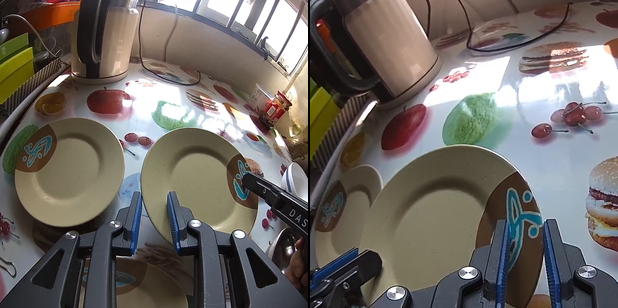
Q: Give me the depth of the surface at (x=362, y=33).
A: roughly 11 inches
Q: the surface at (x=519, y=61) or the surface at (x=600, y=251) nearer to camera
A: the surface at (x=600, y=251)
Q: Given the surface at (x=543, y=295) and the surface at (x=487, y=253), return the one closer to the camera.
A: the surface at (x=487, y=253)
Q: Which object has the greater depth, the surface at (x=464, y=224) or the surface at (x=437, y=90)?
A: the surface at (x=437, y=90)
